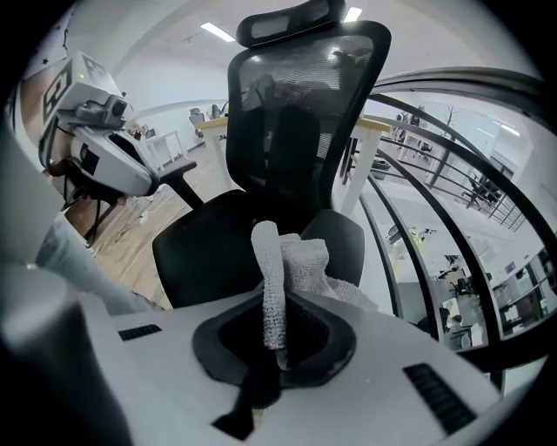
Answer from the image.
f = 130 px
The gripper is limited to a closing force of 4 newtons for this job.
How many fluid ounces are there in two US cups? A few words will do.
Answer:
16 US fluid ounces
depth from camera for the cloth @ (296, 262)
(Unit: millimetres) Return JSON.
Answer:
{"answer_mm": 115}
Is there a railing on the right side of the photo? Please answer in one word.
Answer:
Yes
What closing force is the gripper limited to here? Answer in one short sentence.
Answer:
The gripper's closing force is limited to 4 newtons.
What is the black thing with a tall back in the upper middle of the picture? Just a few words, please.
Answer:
A mesh-backed office chair
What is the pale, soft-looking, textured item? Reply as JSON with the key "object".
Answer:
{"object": "cloth"}
